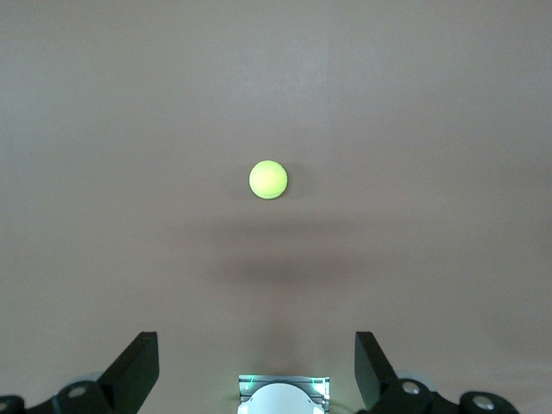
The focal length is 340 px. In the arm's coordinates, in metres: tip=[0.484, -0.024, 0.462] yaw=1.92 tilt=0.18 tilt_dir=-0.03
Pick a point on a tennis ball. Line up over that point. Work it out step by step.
Tennis ball: at (267, 177)
Going straight down, the gripper lands at: (289, 180)
Gap right in the picture ~ -0.035 m
Gap up in the picture ~ 0.016 m
Picture right, in the arm's axes = (cos(yaw), sin(yaw)) = (cos(1.92), sin(1.92)) = (-0.342, 0.940)
Picture up, in the arm's axes = (-sin(yaw), cos(yaw)) = (-0.940, -0.342)
Move = gap right * picture right + gap up * picture up = -0.035 * (-0.342, 0.940) + 0.016 * (-0.940, -0.342) = (-0.003, -0.038) m
Target = tip + move = (0.484, -0.024) + (-0.003, -0.038) = (0.481, -0.062) m
Distance to move = sqrt((-0.003)**2 + (-0.038)**2) = 0.038 m
Lined up to begin with (within 0.02 m)? 0.038 >= 0.02, so no
